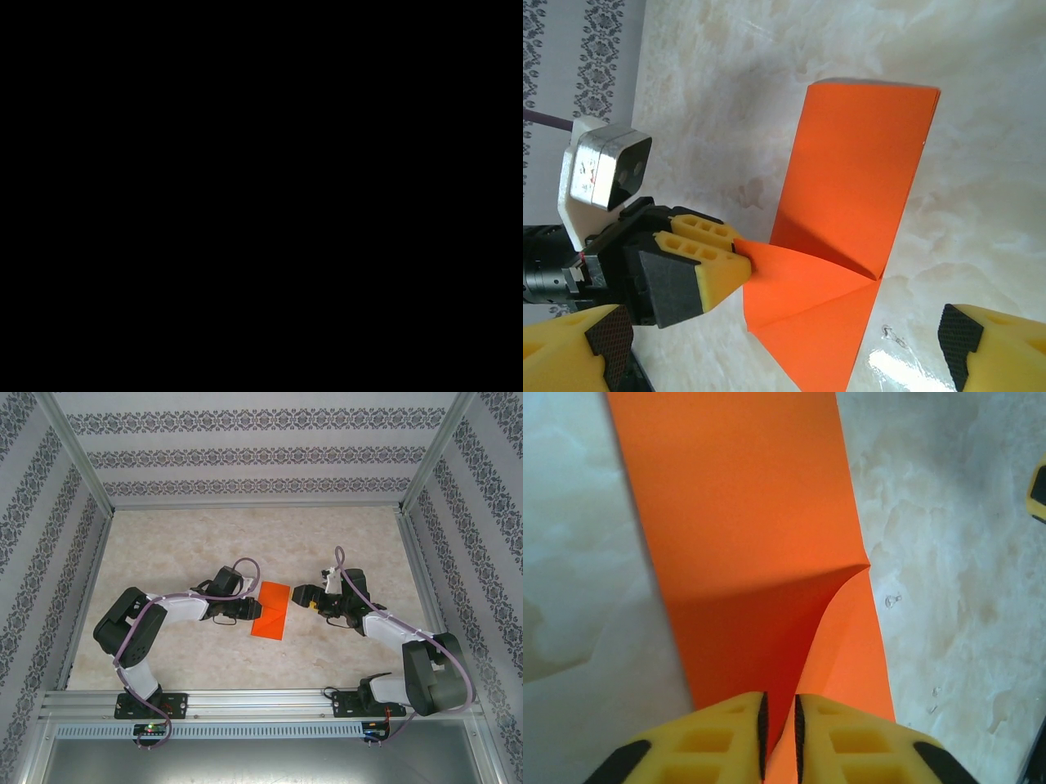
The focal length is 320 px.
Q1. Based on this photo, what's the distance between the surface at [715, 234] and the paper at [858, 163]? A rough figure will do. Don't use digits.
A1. eleven centimetres

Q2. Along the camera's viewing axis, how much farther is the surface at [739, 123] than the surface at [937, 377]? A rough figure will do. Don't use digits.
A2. seventeen centimetres

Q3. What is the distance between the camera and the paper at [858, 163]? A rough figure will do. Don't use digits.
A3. nineteen centimetres

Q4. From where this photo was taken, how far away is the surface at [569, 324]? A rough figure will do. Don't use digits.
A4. eight centimetres

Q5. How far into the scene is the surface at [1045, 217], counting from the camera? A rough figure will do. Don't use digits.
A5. twelve centimetres

